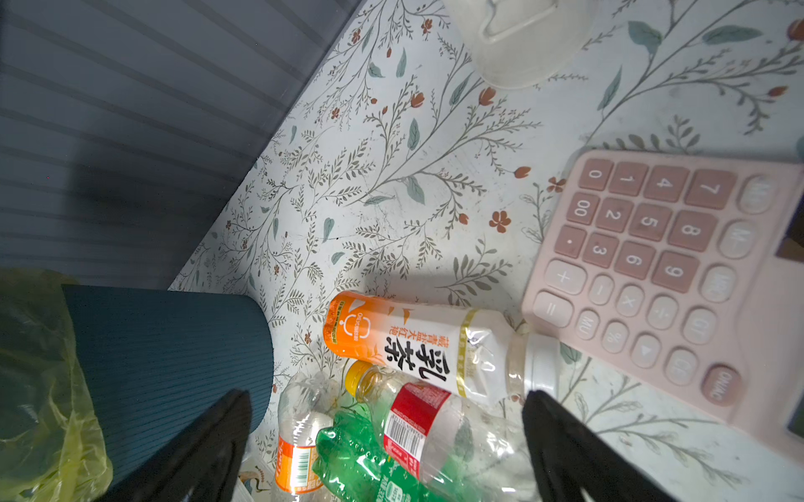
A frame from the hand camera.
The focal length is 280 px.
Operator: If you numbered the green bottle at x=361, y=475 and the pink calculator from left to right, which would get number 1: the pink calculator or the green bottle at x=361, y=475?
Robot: The green bottle.
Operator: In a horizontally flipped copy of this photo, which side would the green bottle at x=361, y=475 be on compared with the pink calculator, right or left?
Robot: Right.
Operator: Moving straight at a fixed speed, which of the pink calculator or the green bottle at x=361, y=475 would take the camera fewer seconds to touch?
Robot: The pink calculator.
